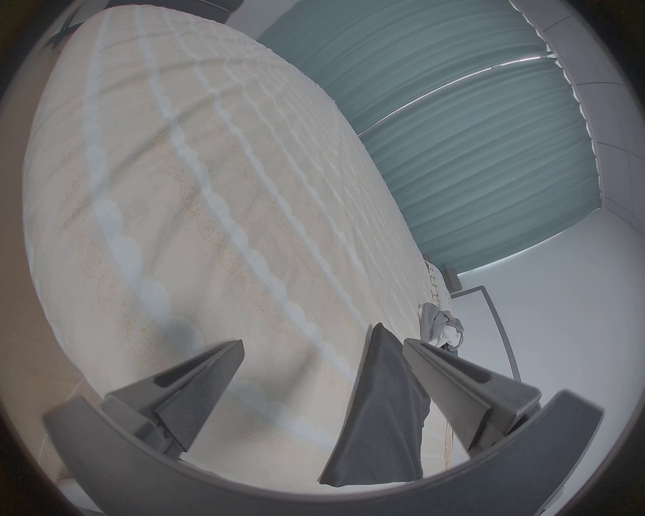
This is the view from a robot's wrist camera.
larger camera distance point (415, 157) or point (336, 214) = point (415, 157)
point (358, 299) or point (209, 339) in front = point (209, 339)
depth of point (432, 268) (cm) = 130.9
sensor-to-point (199, 139) distance (cm) = 12.2
point (422, 149) camera range (cm) = 119.4
distance point (358, 299) to point (432, 268) (cm) = 137.8
point (415, 157) ↔ point (199, 139) distance (cm) = 163.3
